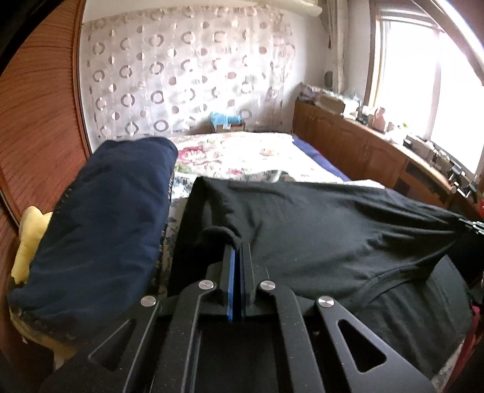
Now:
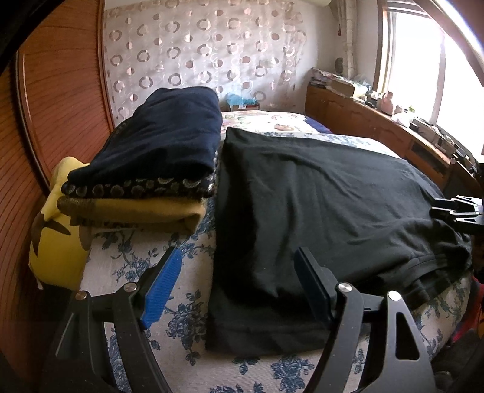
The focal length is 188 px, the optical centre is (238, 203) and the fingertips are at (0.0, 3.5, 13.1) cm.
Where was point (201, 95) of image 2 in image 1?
[145, 164]
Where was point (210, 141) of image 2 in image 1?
[142, 276]
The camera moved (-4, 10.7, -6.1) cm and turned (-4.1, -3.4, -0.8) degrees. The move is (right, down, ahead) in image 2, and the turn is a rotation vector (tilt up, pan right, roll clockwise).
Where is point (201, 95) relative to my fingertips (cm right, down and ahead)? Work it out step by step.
In image 1: (145, 164)
Lens distortion: too large to triangulate
Estimated depth ≈ 25.3 cm
Right of the camera ≈ -5.7 cm
Down from the camera ≈ -16.8 cm
From the fingertips = (right, down, depth) − fingertips = (-5.7, -16.8, 25.3) − (0.0, 3.5, 13.1) = (-5.7, -20.3, 12.2) cm
If I closed now, would that point be between the fingertips? no
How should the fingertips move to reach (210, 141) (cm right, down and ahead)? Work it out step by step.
In image 1: (142, 276)
Lens distortion: too large to triangulate
Estimated depth ≈ 16.9 cm
Right of the camera ≈ -2.6 cm
Down from the camera ≈ -5.8 cm
From the fingertips = (right, down, depth) − fingertips = (-2.6, -5.8, 16.9) − (0.0, 3.5, 13.1) = (-2.6, -9.3, 3.8) cm
If I closed now, would that point be between the fingertips? no
